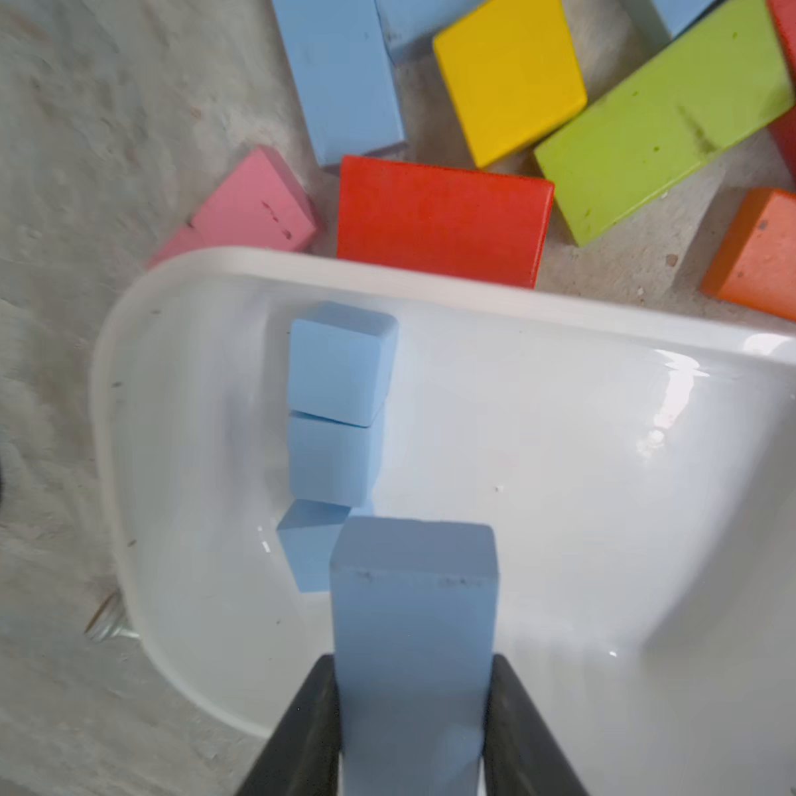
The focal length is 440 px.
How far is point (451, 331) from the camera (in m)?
0.16
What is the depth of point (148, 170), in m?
0.16
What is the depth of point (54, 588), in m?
0.25
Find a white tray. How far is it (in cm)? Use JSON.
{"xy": [781, 518], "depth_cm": 17.2}
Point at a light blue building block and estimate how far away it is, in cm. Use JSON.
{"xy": [414, 582], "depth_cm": 7.5}
